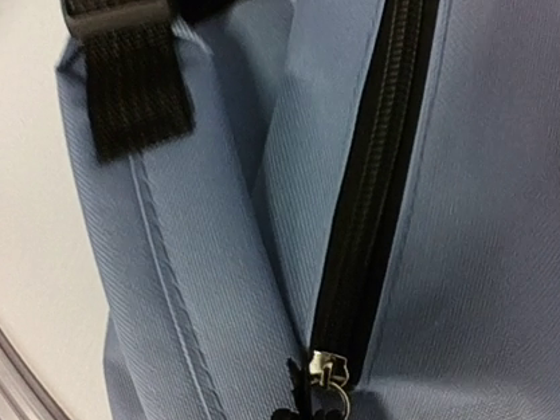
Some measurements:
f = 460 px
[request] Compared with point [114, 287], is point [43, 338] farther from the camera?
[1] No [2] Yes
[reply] 2
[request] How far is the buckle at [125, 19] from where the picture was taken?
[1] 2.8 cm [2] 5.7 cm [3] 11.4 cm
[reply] 3
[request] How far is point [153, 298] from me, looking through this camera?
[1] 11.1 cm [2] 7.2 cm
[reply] 1
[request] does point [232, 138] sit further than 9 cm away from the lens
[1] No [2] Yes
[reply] 2
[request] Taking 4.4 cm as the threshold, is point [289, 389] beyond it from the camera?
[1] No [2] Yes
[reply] 2
